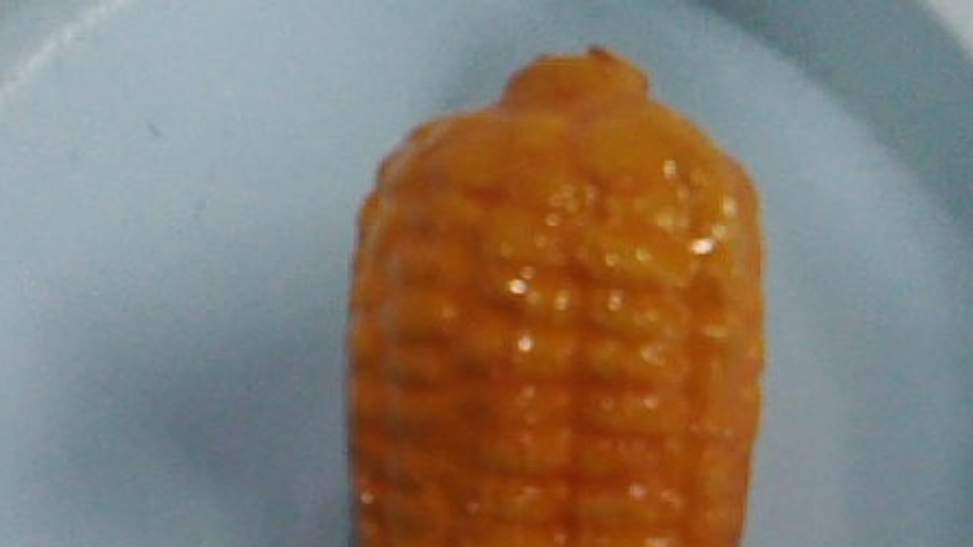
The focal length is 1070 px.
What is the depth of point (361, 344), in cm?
9.9
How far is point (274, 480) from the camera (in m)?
0.152
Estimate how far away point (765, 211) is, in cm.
15.0
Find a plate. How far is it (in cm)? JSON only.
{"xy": [124, 107], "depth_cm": 15.2}
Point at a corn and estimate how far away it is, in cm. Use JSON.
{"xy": [559, 302], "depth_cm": 9.1}
